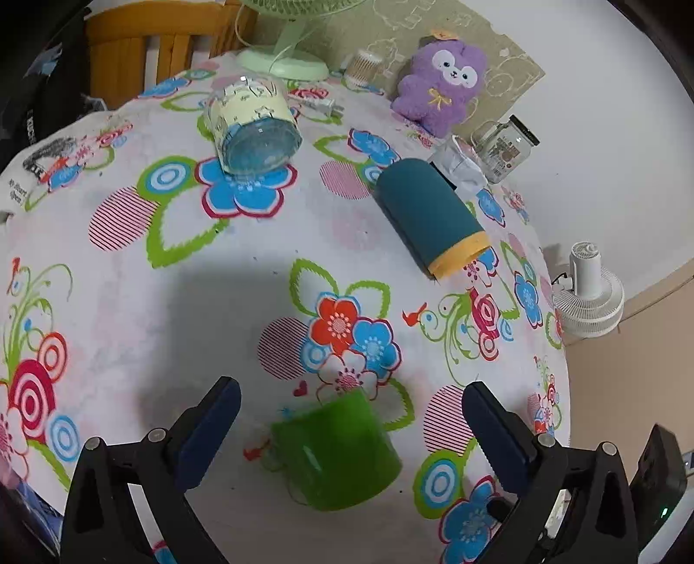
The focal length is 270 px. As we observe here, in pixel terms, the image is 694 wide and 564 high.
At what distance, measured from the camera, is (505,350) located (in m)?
0.243

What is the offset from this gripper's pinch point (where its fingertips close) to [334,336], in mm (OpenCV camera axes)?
(-9, -13, 39)

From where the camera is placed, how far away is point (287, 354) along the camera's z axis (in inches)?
6.00

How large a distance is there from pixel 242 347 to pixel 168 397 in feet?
0.174

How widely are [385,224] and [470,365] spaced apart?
14.7 centimetres

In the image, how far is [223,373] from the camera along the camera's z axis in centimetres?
13.2

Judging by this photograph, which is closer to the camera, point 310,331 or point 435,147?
point 310,331

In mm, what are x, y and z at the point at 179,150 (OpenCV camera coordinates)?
(-151, -136, 173)

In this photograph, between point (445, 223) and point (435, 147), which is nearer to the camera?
point (445, 223)

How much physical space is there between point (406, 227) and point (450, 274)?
0.223 feet

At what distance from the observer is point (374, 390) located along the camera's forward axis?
0.547 feet

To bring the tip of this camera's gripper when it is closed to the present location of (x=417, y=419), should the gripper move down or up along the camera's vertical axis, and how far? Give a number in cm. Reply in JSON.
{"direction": "down", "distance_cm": 4.7}

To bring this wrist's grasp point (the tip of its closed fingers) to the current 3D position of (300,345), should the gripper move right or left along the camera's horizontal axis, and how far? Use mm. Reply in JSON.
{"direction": "left", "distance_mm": 29}

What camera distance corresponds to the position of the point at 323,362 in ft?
0.525

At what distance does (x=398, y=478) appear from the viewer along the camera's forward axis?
14.7 centimetres

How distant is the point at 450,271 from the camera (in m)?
0.245

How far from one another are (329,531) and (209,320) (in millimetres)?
145

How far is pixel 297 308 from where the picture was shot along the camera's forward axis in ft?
0.547

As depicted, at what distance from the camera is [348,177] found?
242 millimetres

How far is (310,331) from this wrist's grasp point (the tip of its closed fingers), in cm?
4.5

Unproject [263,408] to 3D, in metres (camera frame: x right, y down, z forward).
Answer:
(-0.048, 0.058, 0.134)

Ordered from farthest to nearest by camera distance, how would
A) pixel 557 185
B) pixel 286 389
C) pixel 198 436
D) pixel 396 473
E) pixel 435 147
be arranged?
pixel 557 185 → pixel 435 147 → pixel 286 389 → pixel 396 473 → pixel 198 436

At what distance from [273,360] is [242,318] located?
0.031 metres

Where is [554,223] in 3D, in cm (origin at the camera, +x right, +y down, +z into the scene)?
(62.8, -24.5, 61.5)

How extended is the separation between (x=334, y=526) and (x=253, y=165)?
0.258 m

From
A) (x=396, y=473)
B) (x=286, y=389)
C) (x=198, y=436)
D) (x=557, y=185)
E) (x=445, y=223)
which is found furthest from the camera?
(x=557, y=185)

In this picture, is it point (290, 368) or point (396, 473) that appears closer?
point (396, 473)
